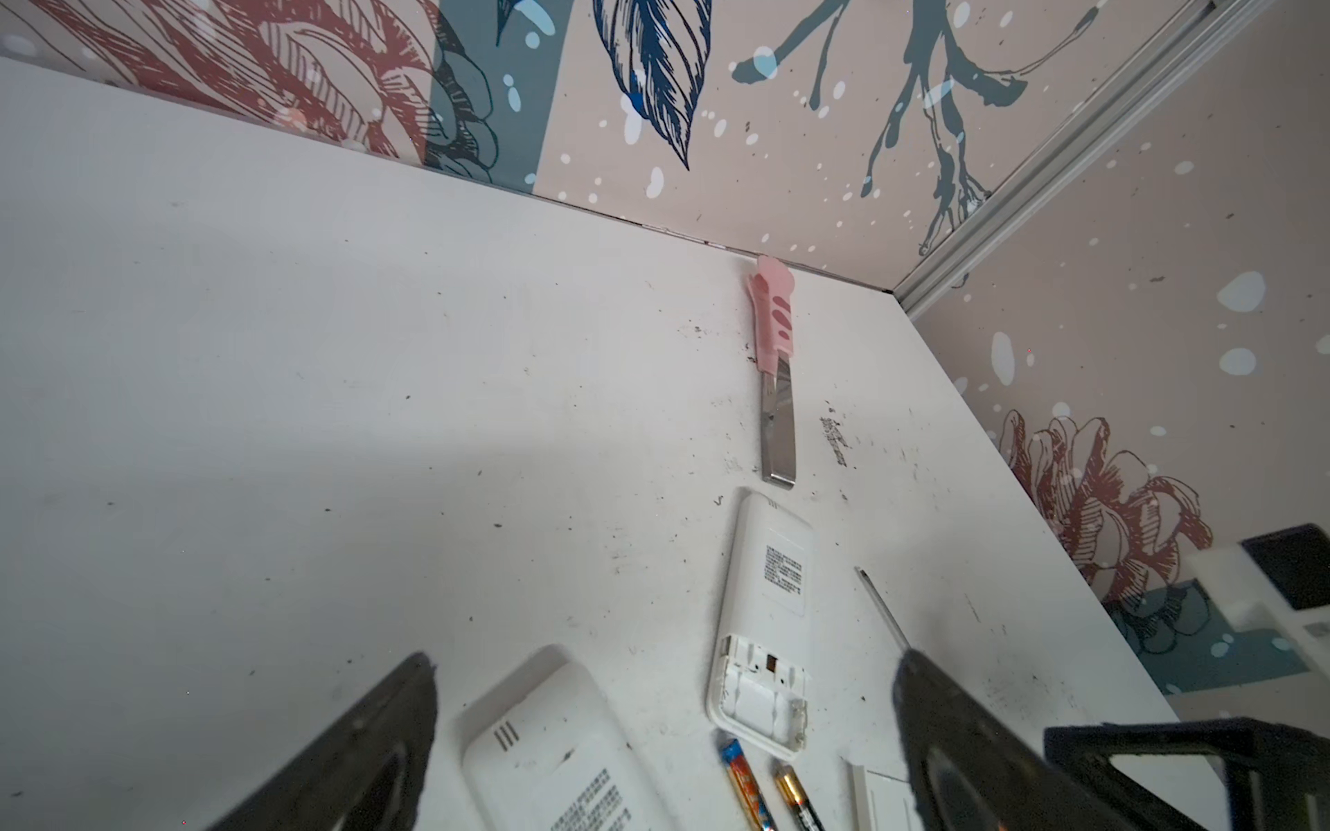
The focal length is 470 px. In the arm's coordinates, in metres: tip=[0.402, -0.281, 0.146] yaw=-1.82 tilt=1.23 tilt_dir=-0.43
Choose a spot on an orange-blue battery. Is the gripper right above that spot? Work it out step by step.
Orange-blue battery: at (731, 754)
Where the gripper would land: (512, 752)
Gap right in the image ≈ 0.101 m
Gap up in the image ≈ 0.005 m
Image right, in the arm's axes = (cos(yaw), sin(yaw)) = (cos(-1.82), sin(-1.82)) = (-0.247, -0.969)
Image up, in the arm's axes = (-sin(yaw), cos(yaw)) = (0.969, -0.247)
Move = gap right × image right + gap up × image up = 0.101 × (-0.247, -0.969) + 0.005 × (0.969, -0.247) = (-0.020, -0.099) m
Target = tip + move = (0.402, -0.281) + (-0.020, -0.099) = (0.382, -0.380) m
Length of the move = √((-0.020)² + (-0.099)²) = 0.101 m
Lined up (within 0.02 m)? 0.101 ≥ 0.02, so no
